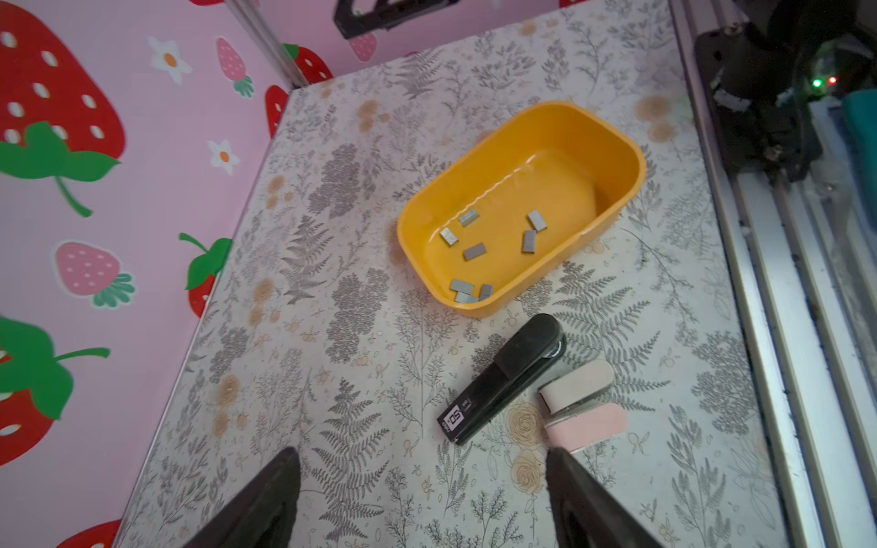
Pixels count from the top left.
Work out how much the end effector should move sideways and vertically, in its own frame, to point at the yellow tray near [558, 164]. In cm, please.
right by 17.6 and up by 4.3
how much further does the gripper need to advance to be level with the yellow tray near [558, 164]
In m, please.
0.354
